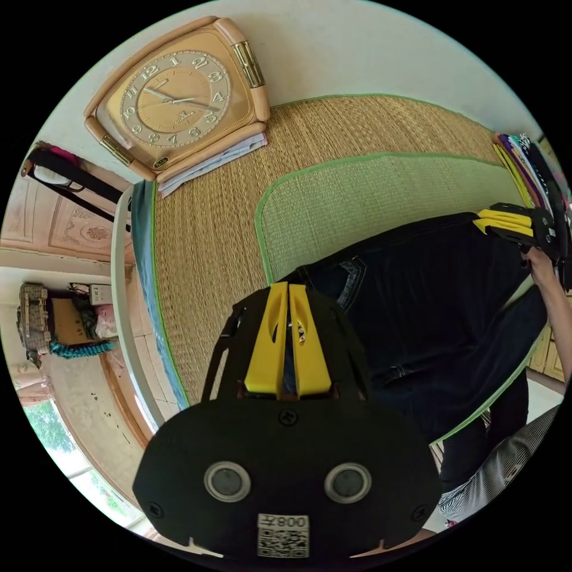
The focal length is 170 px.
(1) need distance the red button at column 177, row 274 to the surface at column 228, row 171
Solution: This image doesn't seem to have a red button in it.
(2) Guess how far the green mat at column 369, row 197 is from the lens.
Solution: Looks like 13.6 in.
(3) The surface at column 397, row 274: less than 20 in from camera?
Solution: yes
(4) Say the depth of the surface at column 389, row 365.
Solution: That's 12.3 in.
